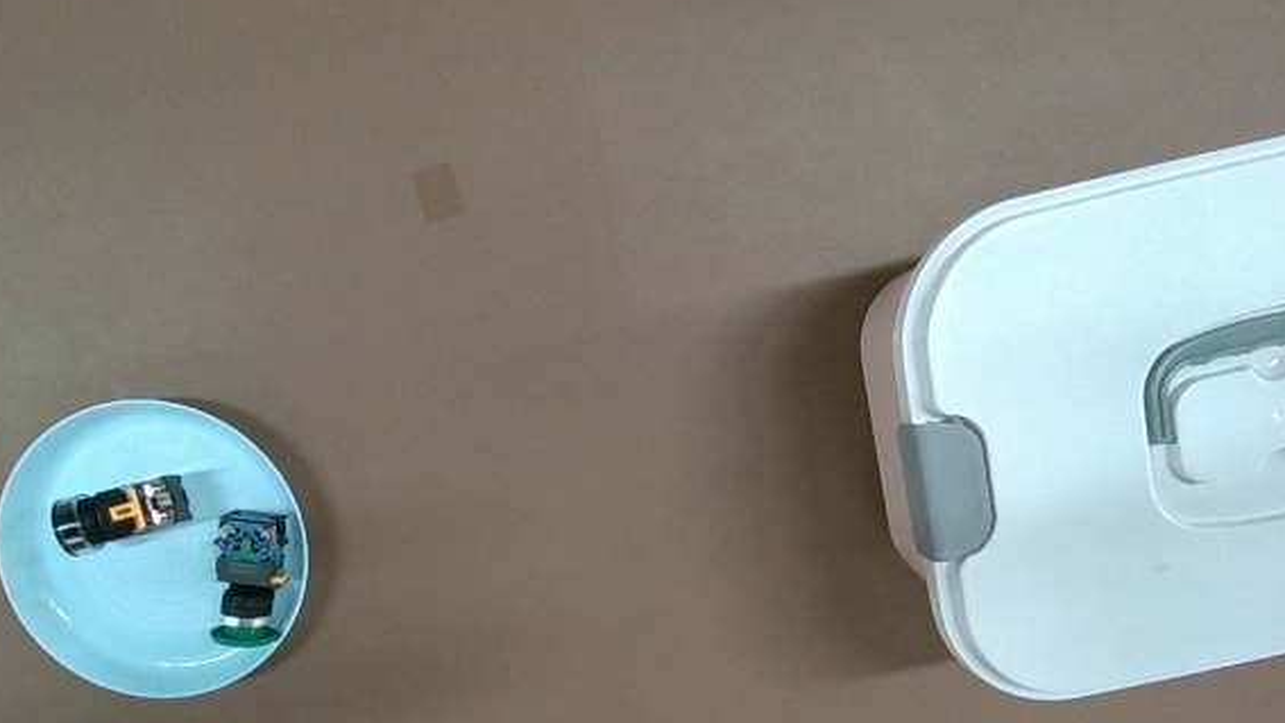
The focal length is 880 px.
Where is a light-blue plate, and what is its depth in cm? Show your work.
Position in the image: (125, 613)
Edges: (150, 400), (150, 696)
Span in the image = 696 - 400 = 296 px
True span ≈ 18.5 cm
Depth = focal length * true span / span in the image = 880 * 18.5 / 296 = 55.0 cm
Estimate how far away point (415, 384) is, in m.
0.529
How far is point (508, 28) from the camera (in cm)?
49.5
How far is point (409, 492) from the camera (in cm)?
54.0
